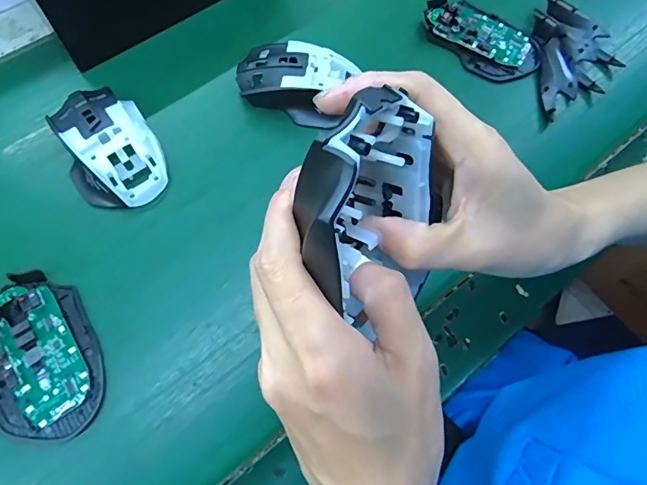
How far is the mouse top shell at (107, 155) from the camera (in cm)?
37.6
